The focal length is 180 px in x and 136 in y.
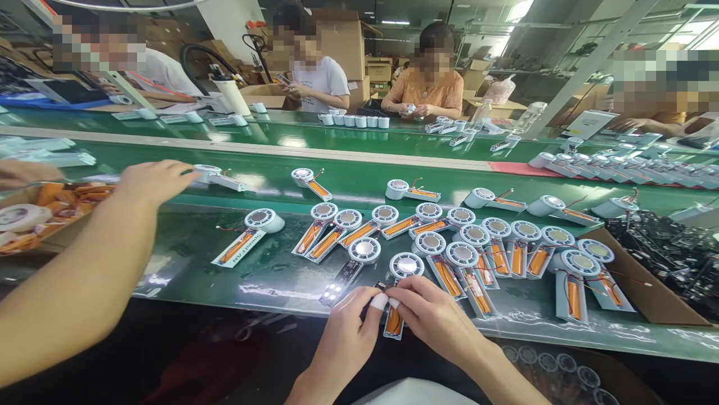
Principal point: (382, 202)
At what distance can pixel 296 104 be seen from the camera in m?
1.373

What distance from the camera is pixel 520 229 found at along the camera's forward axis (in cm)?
37.7

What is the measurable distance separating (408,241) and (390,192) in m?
0.182

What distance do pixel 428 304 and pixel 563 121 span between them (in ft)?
5.239

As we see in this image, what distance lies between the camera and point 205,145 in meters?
0.739

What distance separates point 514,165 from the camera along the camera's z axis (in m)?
0.706

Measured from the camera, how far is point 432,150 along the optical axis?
4.658 feet

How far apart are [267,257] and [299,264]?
70 millimetres

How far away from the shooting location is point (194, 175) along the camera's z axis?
0.410 m

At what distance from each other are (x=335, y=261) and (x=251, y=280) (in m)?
0.155

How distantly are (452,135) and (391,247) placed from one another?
0.805m

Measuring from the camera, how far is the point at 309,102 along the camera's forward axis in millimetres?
1269

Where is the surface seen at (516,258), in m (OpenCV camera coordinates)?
(0.266, 0.149, 0.354)

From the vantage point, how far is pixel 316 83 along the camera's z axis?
1.142m

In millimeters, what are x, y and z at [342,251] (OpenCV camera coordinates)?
(-87, 138, 379)

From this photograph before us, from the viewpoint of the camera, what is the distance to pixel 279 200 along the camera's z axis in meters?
0.546

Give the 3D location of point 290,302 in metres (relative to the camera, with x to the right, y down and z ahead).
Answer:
(-0.159, 0.226, 0.303)

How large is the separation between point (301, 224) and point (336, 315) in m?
0.279
